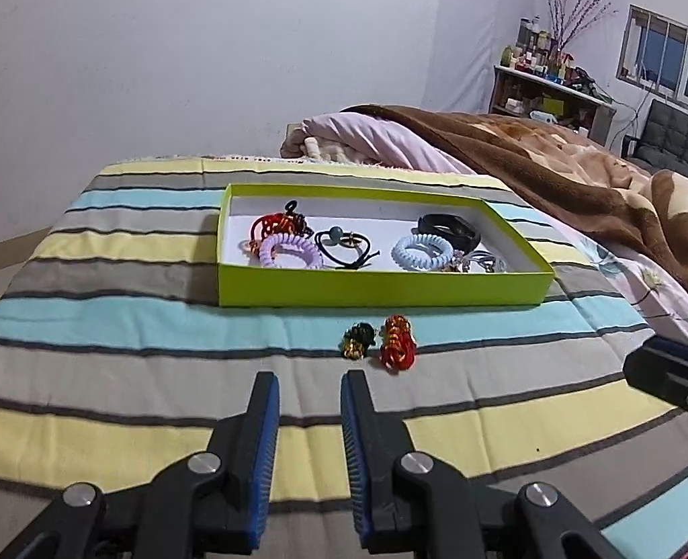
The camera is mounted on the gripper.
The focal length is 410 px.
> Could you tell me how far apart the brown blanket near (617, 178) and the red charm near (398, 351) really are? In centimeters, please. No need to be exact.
114cm
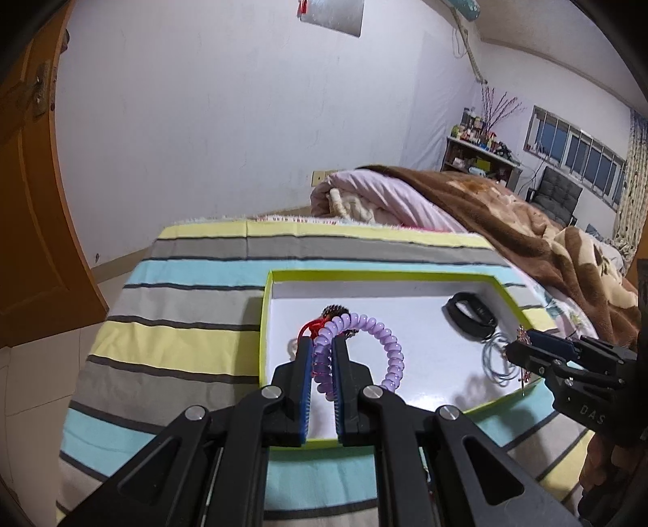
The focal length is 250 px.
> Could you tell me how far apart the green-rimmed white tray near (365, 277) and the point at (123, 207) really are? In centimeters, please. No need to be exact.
113cm
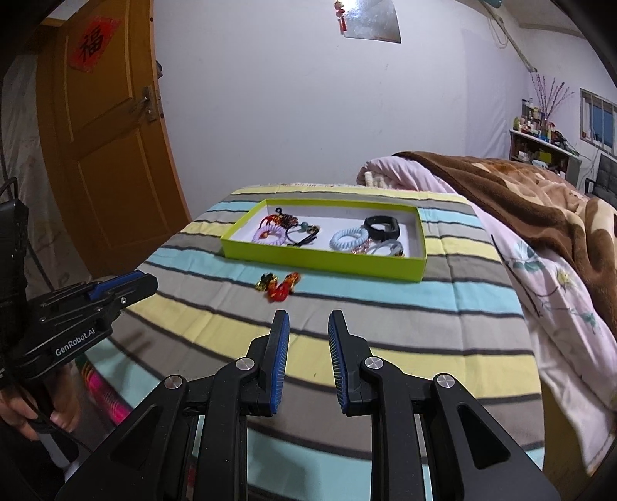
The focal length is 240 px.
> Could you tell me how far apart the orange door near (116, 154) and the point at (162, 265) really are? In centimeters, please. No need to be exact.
101cm
